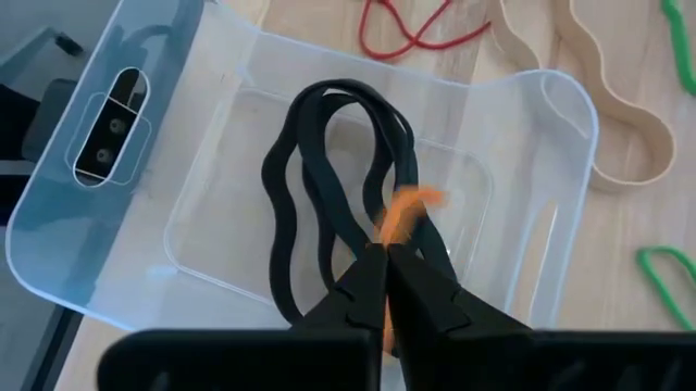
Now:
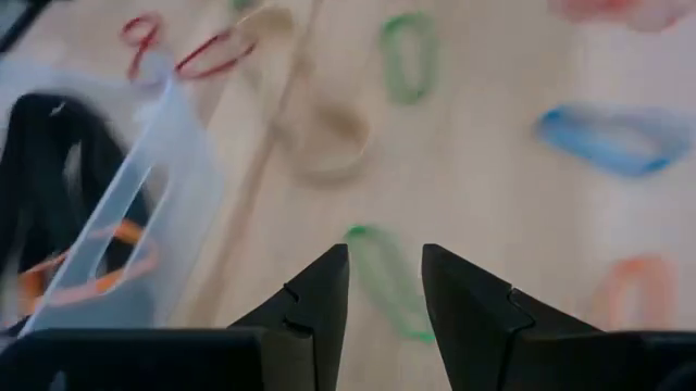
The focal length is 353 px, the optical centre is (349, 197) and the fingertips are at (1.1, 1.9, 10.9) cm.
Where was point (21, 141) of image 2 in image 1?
[293, 130]
